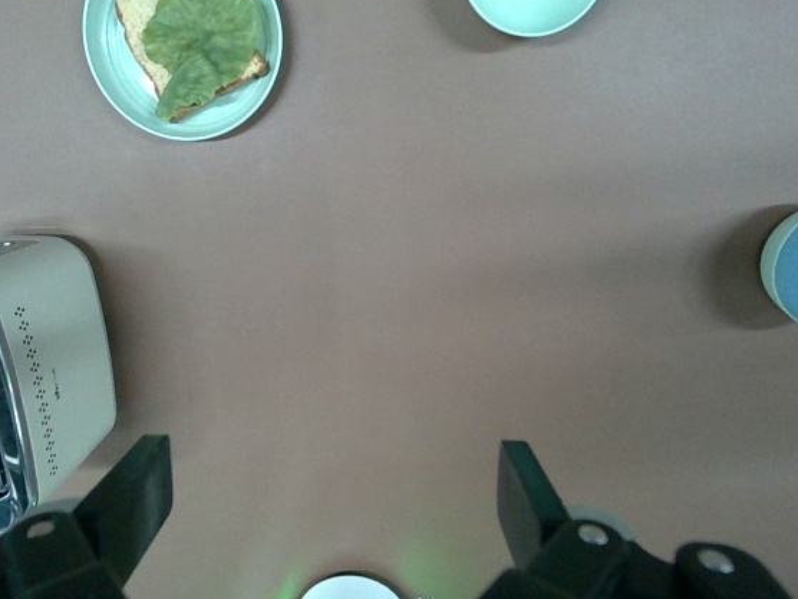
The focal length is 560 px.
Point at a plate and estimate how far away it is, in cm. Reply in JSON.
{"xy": [125, 85], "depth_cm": 56.4}
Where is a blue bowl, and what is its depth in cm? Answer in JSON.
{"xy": [794, 247], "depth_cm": 52.7}
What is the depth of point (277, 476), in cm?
67.7
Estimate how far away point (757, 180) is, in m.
0.581
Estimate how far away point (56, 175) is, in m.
0.603
